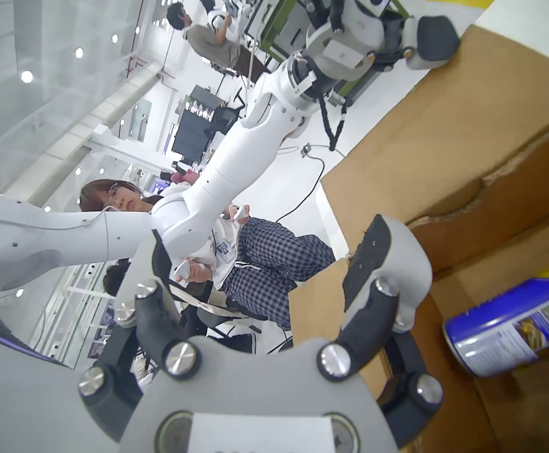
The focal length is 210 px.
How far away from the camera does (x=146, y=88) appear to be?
4.99m

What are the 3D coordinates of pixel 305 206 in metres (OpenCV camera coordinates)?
(0.295, -0.090, 1.637)

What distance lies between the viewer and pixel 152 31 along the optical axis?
4500mm

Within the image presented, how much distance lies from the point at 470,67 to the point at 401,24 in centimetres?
8.1

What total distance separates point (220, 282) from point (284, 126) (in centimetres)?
81.8

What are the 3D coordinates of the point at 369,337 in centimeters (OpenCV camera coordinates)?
(3.1, 3.7, 6.1)

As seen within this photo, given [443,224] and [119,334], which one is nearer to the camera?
[119,334]

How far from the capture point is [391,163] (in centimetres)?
22.0

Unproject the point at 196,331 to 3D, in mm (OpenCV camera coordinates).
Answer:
(-477, 753, 1341)

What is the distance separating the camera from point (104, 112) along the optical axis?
4411 millimetres

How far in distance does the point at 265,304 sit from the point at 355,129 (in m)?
1.35

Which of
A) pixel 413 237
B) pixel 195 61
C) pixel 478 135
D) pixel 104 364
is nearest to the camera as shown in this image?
pixel 104 364

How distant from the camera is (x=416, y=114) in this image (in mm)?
208

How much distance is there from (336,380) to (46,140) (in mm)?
5922

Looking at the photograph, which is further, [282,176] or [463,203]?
[282,176]

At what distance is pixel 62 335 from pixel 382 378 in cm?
550.7

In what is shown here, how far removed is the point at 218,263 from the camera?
3.159ft

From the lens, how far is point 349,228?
246 millimetres

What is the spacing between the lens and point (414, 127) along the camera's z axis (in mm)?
207

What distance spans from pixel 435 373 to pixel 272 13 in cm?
168.3

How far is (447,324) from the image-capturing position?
213 millimetres

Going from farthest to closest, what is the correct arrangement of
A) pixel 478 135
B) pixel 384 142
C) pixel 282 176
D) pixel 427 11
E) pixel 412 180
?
pixel 282 176
pixel 427 11
pixel 384 142
pixel 412 180
pixel 478 135
